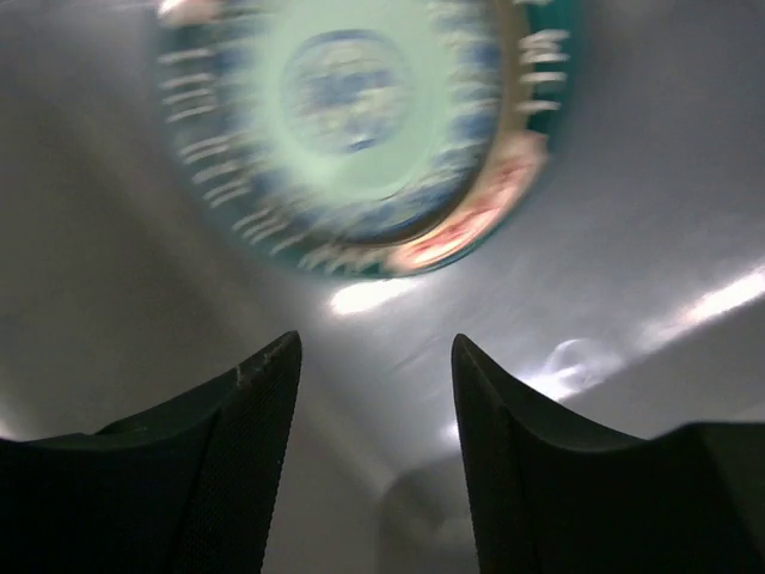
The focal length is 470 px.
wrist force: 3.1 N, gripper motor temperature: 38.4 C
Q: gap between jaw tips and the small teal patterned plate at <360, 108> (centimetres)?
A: 13.6
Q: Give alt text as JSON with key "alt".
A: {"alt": "Blurry view of a patterned green plate on a shiny grey surface, with two black gripper fingers in front"}
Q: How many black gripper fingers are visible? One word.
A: Two
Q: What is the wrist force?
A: 3.1 N
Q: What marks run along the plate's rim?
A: short white stripes
